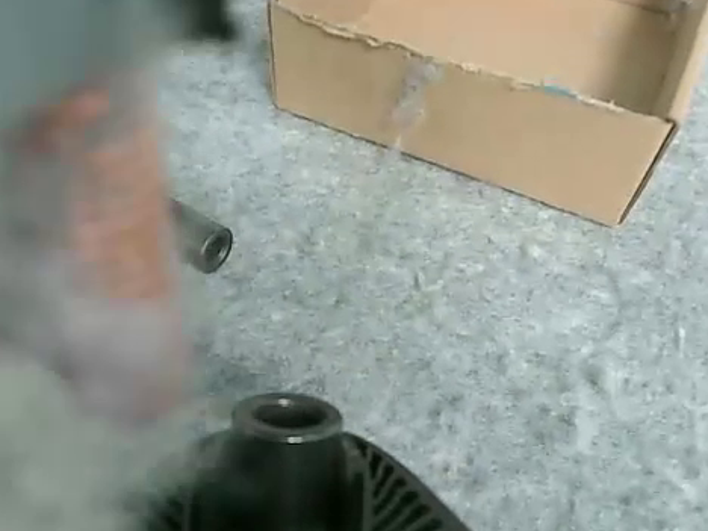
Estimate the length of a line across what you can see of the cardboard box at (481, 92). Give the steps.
Real span ≈ 15.4 cm
Opposite edges: (273, 92), (690, 92)
Span in pixels = 690 - 273 = 417 px
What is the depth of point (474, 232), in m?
0.26
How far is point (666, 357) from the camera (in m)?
0.23
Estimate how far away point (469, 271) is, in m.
0.25
